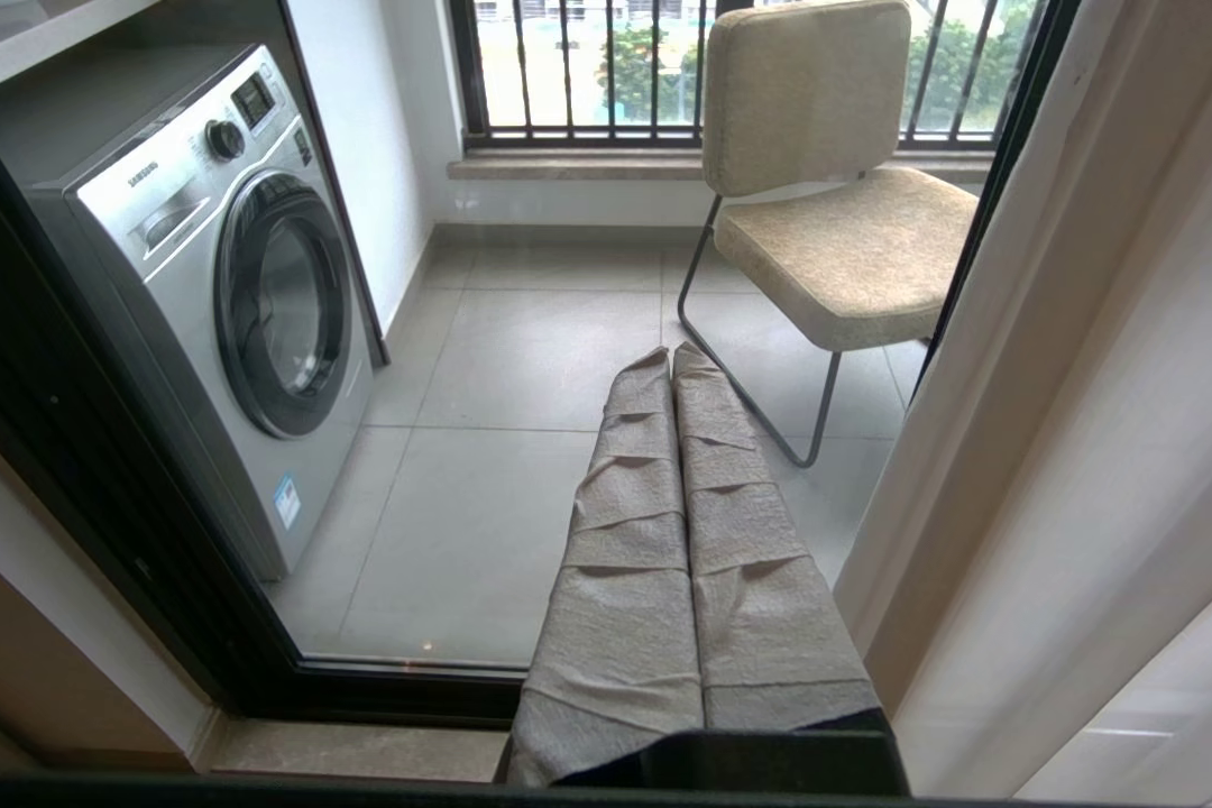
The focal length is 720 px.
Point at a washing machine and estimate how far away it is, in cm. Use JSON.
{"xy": [150, 138], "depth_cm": 97.5}
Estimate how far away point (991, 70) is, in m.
1.892
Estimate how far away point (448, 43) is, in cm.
189.7
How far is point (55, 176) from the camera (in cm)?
87.6
